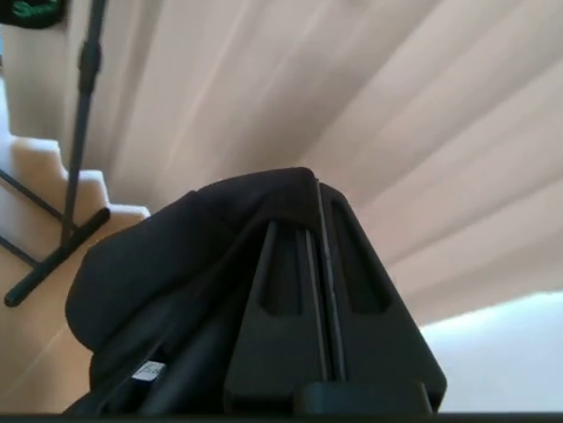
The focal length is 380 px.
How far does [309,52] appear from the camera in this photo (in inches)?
26.75

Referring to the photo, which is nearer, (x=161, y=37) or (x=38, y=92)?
(x=161, y=37)

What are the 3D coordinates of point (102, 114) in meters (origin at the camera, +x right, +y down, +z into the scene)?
(-0.531, -0.288, 1.117)

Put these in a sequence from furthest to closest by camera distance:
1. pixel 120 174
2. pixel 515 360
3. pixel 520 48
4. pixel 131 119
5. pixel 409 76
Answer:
pixel 120 174
pixel 131 119
pixel 515 360
pixel 409 76
pixel 520 48

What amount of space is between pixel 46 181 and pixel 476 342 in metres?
1.341

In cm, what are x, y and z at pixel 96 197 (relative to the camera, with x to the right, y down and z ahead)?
(-63.5, -4.7, 129.5)

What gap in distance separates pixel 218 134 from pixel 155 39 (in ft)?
0.785

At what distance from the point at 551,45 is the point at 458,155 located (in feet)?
0.697

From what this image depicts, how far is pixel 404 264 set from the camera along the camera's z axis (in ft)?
3.003

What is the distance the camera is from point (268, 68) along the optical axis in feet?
2.388

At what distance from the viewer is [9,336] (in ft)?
3.283

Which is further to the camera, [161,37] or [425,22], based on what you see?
[161,37]

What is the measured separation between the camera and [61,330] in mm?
1057

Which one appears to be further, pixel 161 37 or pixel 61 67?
pixel 61 67

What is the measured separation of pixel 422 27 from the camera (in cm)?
56.2

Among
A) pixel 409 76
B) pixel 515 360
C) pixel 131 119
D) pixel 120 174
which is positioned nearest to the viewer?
pixel 409 76

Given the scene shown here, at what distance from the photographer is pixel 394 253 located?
902 millimetres

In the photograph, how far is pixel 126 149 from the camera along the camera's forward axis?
3.517ft

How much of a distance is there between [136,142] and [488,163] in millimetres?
861

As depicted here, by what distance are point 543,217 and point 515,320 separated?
0.823ft

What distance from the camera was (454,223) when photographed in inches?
30.38

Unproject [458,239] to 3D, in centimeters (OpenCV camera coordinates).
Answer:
(37.0, 5.7, 79.3)

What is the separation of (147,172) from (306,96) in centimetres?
63.5
